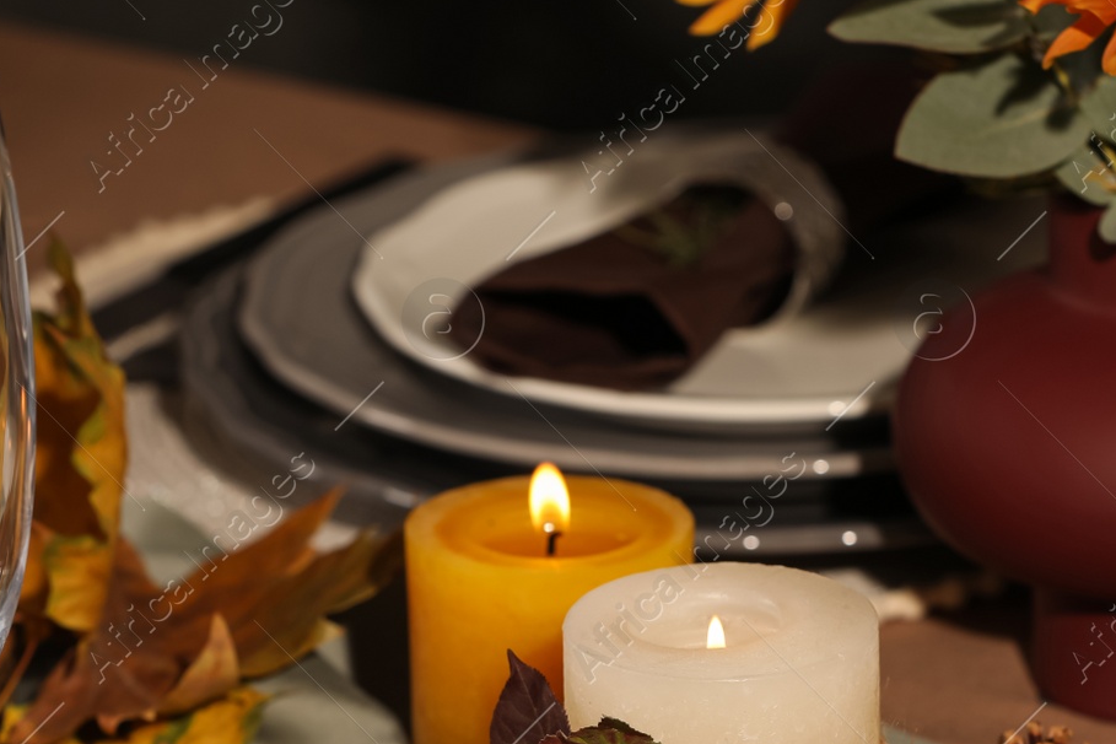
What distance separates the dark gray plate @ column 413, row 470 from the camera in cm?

85.3 cm

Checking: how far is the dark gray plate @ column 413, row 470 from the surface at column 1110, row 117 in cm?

22.6 cm

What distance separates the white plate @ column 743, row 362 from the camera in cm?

91.8 cm

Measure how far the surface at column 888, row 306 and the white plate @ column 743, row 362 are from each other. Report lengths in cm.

5.9 cm

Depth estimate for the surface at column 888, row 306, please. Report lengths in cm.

95.1 cm

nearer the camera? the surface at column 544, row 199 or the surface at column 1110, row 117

the surface at column 1110, row 117

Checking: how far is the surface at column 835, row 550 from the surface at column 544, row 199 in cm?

24.5 cm

